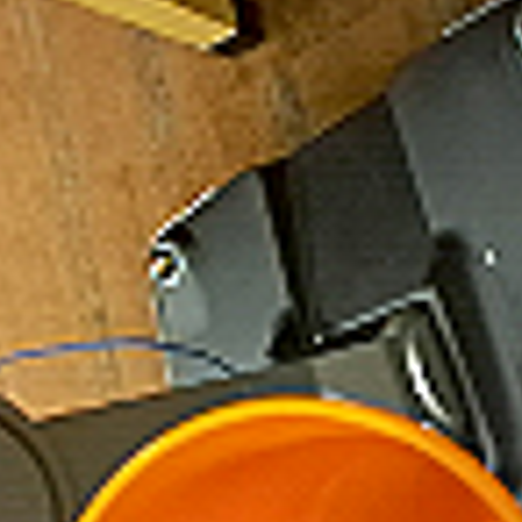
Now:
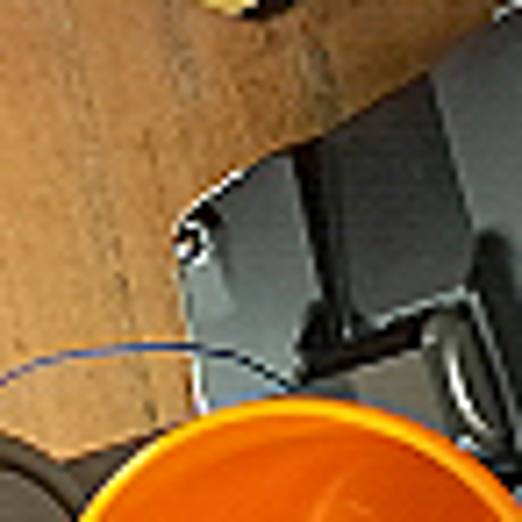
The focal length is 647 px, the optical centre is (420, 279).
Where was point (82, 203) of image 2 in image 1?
[60, 240]
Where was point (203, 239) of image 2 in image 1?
[175, 259]
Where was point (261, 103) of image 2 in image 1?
[233, 134]
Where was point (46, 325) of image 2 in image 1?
[24, 360]
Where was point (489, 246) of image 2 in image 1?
[446, 247]
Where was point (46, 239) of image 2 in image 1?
[25, 276]
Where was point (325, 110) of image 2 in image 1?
[295, 138]
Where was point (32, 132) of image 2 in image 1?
[10, 172]
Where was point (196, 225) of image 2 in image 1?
[168, 246]
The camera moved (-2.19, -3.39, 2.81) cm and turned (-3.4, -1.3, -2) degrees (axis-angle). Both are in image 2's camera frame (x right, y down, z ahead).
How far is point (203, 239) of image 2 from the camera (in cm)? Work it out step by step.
In image 1: (175, 259)
Lens distortion: small
Corrected for the turn = (175, 259) rotated by (3.4, 1.3, 2) degrees = (192, 213)
Shift in y = 213 − 239 = -26 px
Pixels from centre = 213 − 279 = -66 px
Depth = (focal length × move down − pixels from centre × move ahead) / shift = (647 × (-3.39) − (-66) × 2.81) / (-26) = (-2193.33 − (-185.46)) / (-26) = -2007.87 / (-26) = 77.2 cm
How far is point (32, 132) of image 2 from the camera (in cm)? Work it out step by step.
In image 1: (10, 172)
Lens distortion: small
Corrected for the turn = (10, 172) rotated by (3.4, 1.3, 2) degrees = (30, 120)
Shift in y = 120 − 132 = -12 px
Pixels from centre = 120 − 279 = -159 px
Depth = (focal length × move down − pixels from centre × move ahead) / shift = (647 × (-3.39) − (-159) × 2.81) / (-12) = (-2193.33 − (-446.79)) / (-12) = -1746.54 / (-12) = 145.5 cm
